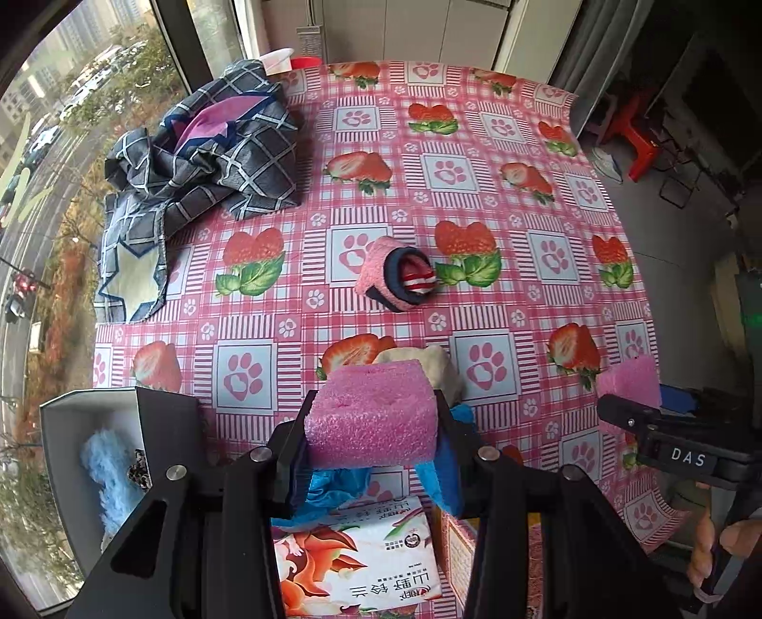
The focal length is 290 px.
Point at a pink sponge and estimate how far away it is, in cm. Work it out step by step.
Pixel: (374, 415)
Edges: (305, 419), (436, 410)
Size in the image = sqrt((436 - 305)^2 + (419 - 410)^2) = 131 px
True size ≈ 4.1 cm
Depth = focal length * true size / size in the image = 290 * 4.1 / 131 = 9.1 cm
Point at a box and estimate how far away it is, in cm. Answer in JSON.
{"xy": [160, 424], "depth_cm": 18.4}
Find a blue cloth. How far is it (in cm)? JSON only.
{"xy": [446, 474], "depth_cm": 8.1}
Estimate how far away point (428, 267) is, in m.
0.269
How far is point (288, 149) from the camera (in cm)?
30.2
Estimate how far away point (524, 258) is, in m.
0.310
